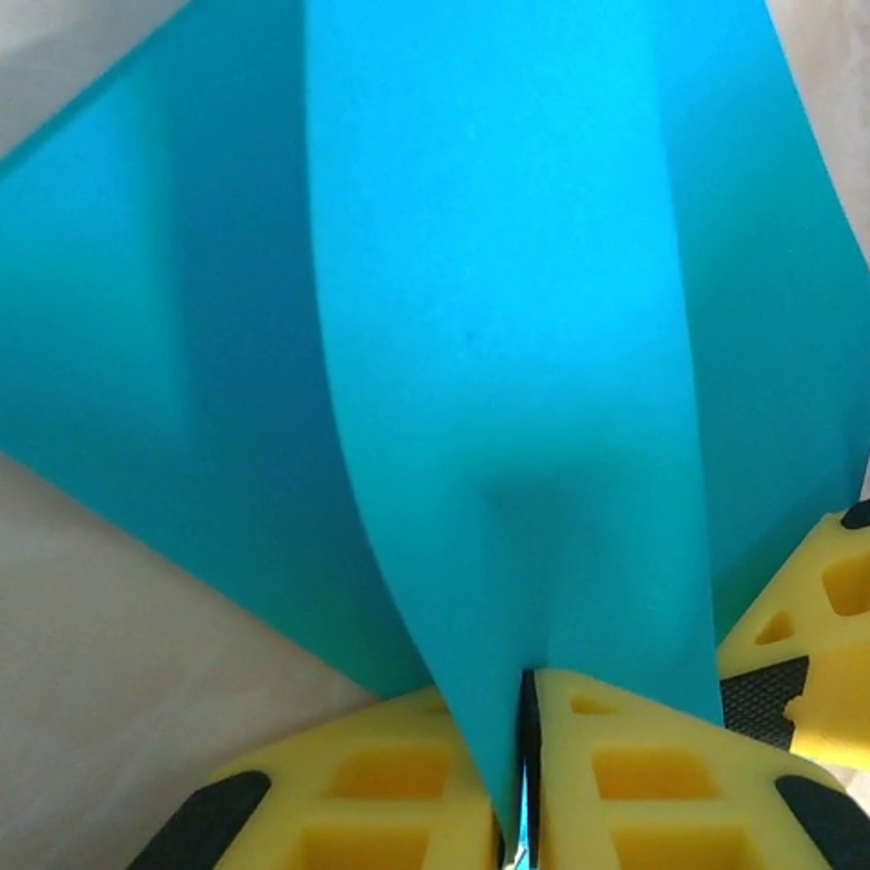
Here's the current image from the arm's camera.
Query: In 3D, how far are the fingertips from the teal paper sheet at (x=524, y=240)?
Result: 5.9 centimeters
